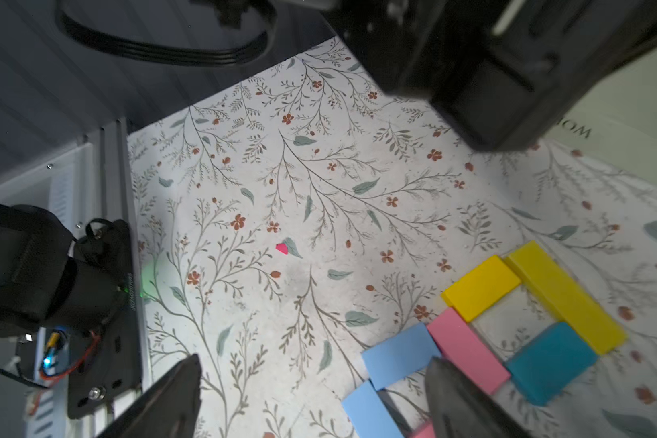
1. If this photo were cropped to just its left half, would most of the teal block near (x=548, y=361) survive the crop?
no
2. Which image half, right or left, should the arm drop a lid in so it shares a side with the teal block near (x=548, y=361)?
right
